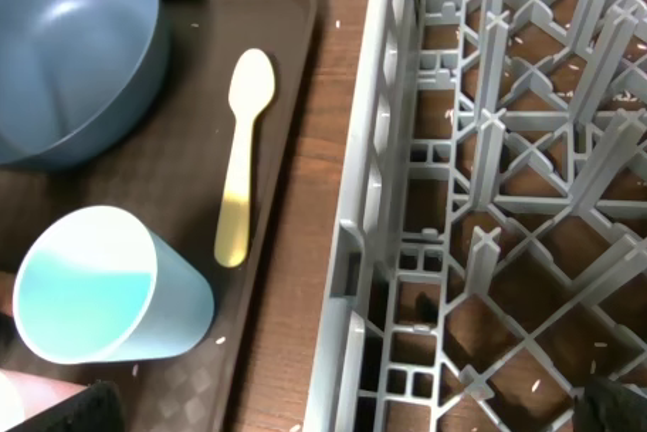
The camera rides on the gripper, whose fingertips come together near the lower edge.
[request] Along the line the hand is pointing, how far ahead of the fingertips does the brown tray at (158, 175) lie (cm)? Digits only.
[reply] 25.0
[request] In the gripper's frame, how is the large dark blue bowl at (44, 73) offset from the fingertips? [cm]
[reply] left: 25.4, up: 4.7, forward: 34.0
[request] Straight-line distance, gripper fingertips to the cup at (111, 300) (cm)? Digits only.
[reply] 21.4
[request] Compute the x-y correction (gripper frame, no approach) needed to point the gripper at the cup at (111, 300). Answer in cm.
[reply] left: 13.3, down: 6.4
